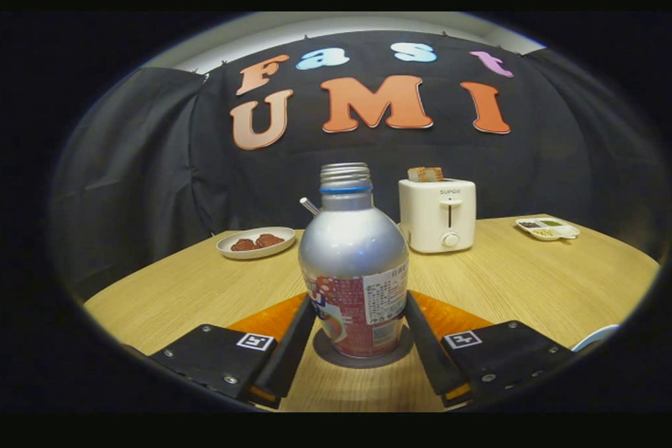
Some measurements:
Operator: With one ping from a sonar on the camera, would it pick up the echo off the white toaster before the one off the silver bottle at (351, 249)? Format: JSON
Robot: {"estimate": "no"}
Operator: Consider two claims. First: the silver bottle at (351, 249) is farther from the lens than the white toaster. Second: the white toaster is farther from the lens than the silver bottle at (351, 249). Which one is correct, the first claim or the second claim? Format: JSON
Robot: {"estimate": "the second claim"}
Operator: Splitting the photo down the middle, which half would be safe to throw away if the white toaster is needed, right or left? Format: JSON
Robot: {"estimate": "left"}
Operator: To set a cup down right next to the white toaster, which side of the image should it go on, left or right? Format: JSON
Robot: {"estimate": "right"}
